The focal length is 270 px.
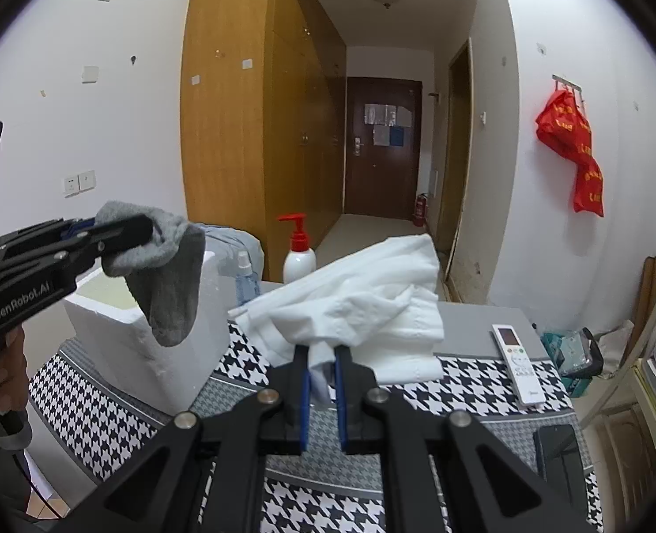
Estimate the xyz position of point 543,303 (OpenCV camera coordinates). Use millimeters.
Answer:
(1223, 199, 1166)

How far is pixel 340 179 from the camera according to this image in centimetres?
358.5

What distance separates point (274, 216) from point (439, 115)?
2467mm

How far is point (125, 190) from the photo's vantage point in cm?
106.0

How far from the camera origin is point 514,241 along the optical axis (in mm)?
1101

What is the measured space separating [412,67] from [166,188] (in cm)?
342.8

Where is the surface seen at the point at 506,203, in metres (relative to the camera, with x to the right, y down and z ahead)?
(0.870, -0.312, 1.086)

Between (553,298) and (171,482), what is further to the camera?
(553,298)

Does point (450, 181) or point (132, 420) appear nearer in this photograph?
point (132, 420)

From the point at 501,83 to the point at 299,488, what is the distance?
68.07 inches

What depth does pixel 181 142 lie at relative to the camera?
1.39 metres

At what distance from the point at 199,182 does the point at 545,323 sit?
2281 mm

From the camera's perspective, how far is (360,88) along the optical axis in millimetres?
3141

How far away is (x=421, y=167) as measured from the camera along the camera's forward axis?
342.6 cm

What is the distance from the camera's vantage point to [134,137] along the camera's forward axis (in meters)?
1.02

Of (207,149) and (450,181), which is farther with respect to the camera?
(450,181)

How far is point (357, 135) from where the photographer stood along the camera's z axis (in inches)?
135.65

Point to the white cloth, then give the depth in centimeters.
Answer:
[356,299], 11.9 centimeters
